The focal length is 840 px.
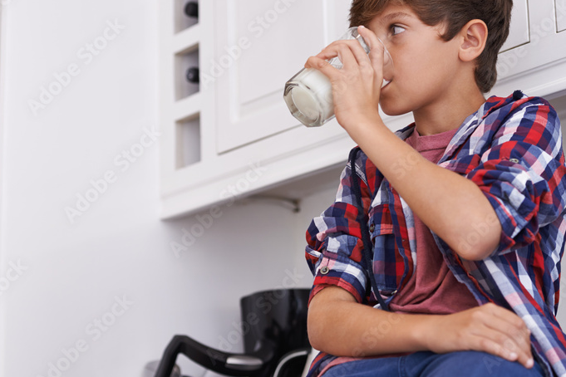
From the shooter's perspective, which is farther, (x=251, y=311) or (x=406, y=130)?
(x=251, y=311)

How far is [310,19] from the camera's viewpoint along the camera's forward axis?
1.54m

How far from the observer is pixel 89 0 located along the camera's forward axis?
5.88 feet

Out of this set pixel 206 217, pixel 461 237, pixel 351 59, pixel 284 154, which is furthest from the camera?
pixel 206 217

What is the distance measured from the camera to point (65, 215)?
166 cm

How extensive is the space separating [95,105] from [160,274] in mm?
381

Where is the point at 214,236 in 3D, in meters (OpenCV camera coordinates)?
(-0.15, 0.11, 1.87)

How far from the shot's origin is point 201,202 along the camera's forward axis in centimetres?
170

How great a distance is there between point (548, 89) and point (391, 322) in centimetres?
50

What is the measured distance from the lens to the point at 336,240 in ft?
3.38

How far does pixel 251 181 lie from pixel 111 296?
1.24ft

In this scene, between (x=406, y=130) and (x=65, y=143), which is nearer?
(x=406, y=130)

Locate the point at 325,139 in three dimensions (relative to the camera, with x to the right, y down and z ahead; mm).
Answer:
(75, -85, 1474)

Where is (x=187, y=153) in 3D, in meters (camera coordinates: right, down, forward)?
(-0.21, -0.08, 1.82)

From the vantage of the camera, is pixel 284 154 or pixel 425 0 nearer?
pixel 425 0

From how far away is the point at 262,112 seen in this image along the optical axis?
161 centimetres

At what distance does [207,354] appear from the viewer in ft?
5.21

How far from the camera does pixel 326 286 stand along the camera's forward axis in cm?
101

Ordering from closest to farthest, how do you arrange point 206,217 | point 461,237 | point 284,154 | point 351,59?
point 461,237, point 351,59, point 284,154, point 206,217

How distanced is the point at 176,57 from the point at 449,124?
3.00 ft

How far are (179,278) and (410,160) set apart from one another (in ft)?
3.35

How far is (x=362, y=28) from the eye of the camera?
3.34 ft

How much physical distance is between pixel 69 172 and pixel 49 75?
0.20 m
